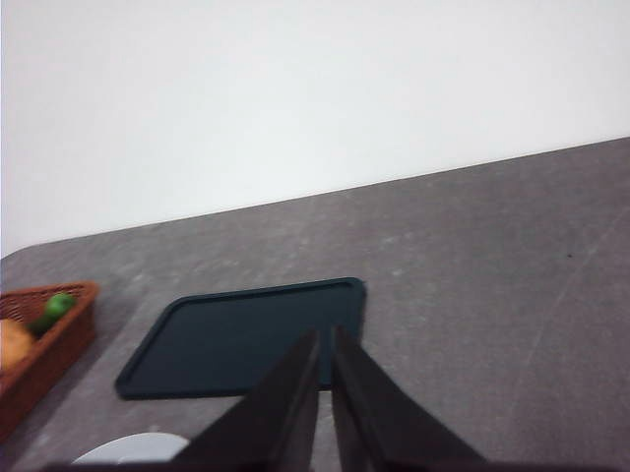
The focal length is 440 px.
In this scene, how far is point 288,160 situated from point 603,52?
50.4cm

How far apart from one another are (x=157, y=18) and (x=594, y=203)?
26.93 inches

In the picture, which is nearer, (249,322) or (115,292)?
(249,322)

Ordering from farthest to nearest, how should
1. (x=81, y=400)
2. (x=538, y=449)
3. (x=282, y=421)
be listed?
(x=81, y=400) → (x=538, y=449) → (x=282, y=421)

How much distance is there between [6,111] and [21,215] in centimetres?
22.6

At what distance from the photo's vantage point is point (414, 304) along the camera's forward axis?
482 millimetres

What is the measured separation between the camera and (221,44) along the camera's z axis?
70.4 cm

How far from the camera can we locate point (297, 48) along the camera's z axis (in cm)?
69.1

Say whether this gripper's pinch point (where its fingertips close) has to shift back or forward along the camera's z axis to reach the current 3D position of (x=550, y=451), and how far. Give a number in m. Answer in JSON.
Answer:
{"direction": "forward", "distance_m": 0.187}

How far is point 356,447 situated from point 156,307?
0.581 metres

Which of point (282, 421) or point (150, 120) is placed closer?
point (282, 421)

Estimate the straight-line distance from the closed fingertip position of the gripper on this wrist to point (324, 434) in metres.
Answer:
0.284

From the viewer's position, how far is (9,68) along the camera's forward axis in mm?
770

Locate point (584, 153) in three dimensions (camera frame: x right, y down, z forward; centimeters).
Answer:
(39.9, -12.3, 68.0)

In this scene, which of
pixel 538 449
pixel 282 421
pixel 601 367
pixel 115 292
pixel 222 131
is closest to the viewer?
pixel 282 421

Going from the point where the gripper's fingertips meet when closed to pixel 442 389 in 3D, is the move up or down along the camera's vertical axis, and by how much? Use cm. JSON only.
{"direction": "down", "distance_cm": 10.3}

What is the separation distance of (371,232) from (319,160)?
203 mm

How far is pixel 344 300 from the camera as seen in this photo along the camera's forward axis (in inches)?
20.19

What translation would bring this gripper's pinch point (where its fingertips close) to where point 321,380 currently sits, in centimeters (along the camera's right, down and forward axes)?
(-0.2, 10.5, 28.8)

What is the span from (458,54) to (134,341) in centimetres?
60.3

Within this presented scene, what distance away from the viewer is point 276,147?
0.777 meters

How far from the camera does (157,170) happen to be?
83.3cm

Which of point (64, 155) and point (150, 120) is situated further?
point (64, 155)

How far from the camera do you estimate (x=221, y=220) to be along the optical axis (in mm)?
820

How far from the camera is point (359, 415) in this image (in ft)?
0.258

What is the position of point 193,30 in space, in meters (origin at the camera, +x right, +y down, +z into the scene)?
(-0.203, -0.320, 0.699)

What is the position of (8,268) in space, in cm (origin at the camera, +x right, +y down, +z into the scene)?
(-62.7, 6.9, 88.9)
